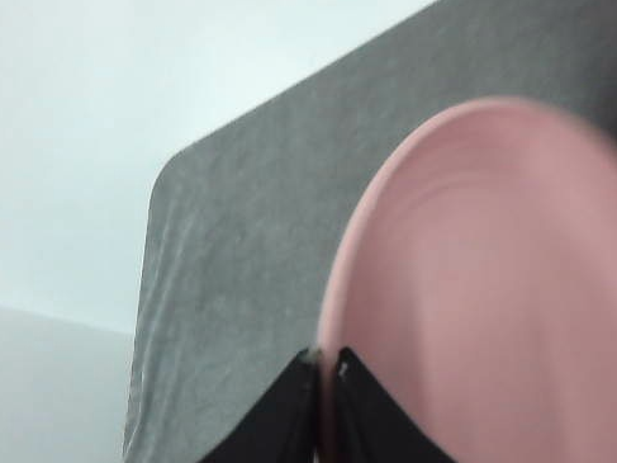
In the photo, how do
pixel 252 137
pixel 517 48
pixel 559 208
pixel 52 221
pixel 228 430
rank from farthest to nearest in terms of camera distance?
pixel 52 221, pixel 252 137, pixel 228 430, pixel 517 48, pixel 559 208

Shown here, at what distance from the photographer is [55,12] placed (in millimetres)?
553

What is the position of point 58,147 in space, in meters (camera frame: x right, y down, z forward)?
(-0.324, -0.109, 0.761)

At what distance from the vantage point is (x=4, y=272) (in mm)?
1051

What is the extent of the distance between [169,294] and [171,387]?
4.37 inches

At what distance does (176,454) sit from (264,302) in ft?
0.567

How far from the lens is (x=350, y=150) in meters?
0.541

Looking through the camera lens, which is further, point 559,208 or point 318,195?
point 318,195

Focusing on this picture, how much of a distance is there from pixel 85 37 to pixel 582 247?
0.502 meters

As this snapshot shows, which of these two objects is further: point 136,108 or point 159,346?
point 136,108

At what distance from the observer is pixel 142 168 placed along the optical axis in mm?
798

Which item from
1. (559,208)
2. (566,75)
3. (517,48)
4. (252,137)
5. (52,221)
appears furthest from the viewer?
(52,221)

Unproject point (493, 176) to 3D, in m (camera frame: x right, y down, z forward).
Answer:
(0.090, -0.026, 0.276)

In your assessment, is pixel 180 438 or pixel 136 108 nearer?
pixel 180 438

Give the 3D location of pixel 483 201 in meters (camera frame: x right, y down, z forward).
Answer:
(0.078, -0.014, 0.256)

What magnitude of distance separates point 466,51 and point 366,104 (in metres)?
0.105

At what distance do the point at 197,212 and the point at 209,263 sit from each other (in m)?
0.078

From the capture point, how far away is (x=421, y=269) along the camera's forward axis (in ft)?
0.778

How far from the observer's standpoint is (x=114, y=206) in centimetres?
89.4

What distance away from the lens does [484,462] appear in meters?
0.217

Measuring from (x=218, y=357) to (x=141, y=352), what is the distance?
0.125 metres

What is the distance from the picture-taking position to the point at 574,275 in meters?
0.284

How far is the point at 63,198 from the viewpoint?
0.878m
